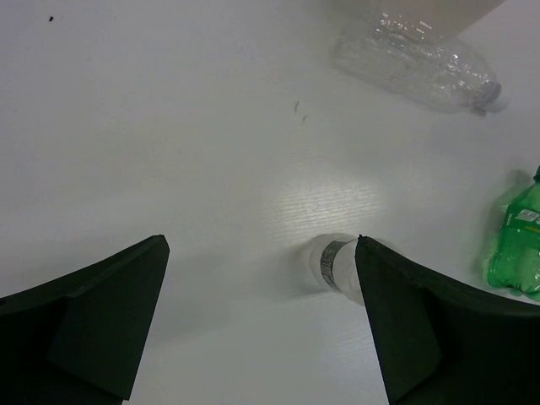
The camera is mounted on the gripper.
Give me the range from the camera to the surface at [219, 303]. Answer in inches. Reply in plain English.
Looks like 13.9 in.
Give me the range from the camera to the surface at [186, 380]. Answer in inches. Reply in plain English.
Looks like 13.4 in.
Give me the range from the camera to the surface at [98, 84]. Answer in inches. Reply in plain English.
Looks like 13.9 in.
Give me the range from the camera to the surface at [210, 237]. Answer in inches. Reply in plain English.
Looks like 14.0 in.
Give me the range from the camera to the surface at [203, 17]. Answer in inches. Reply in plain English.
Looks like 14.8 in.
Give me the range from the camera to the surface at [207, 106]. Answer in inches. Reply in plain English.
Looks like 14.5 in.
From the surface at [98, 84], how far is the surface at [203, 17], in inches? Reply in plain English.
They're about 5.5 in apart.
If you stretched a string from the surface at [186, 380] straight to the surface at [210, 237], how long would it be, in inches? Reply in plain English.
roughly 5.9 in
